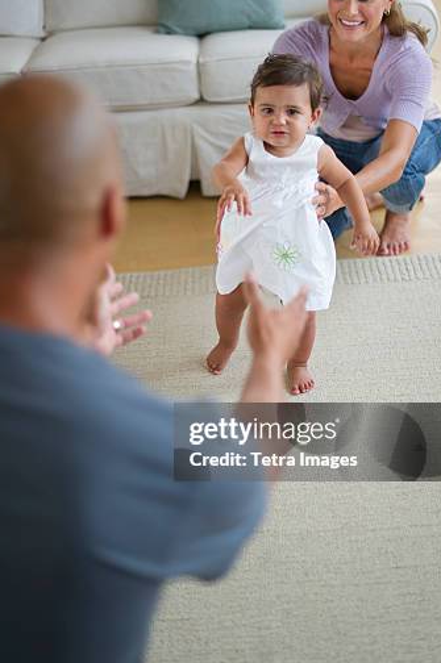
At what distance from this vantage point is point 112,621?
0.92 meters

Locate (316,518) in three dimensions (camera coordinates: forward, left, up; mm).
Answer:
(2004, -190, -370)

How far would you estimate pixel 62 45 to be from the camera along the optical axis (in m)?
3.42

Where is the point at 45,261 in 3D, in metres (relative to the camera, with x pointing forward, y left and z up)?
(0.81, 0.14, 0.06)

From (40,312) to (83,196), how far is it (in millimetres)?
100

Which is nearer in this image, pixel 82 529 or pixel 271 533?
pixel 82 529

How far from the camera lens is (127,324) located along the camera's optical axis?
138 cm

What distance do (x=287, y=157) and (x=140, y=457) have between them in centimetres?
154

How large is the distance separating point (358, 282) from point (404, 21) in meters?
0.72

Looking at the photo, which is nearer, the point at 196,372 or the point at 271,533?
the point at 271,533

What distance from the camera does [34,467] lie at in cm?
81

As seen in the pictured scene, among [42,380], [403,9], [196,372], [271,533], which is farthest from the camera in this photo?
[403,9]

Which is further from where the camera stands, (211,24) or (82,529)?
(211,24)

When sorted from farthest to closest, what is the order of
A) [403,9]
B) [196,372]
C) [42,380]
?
[403,9], [196,372], [42,380]

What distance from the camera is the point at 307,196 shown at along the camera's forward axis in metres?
2.27

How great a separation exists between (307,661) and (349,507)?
0.40 metres

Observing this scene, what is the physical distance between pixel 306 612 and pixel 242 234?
856mm

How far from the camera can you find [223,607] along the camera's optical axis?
1.82 m

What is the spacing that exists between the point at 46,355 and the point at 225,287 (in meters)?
1.52

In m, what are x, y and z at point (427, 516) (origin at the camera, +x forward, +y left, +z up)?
(1.99, -0.41, -0.36)

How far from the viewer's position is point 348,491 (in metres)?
2.07

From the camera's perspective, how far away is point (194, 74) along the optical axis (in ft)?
10.6

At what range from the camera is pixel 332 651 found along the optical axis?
1707 mm
